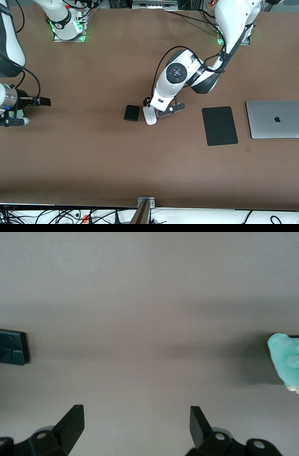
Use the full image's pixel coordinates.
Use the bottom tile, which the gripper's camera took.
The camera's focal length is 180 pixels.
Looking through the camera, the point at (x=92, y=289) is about 376 millimeters away.
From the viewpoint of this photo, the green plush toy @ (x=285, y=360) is 333 millimeters away.
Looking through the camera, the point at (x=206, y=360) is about 417 millimeters away.
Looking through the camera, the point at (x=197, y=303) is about 372 millimeters away.
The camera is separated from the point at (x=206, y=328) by 389 millimeters.
